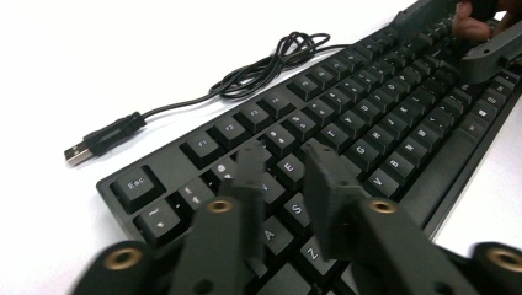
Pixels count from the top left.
Input: Grasp planning: width of the USB plug located at (100, 140)?
Output: 12 millimetres
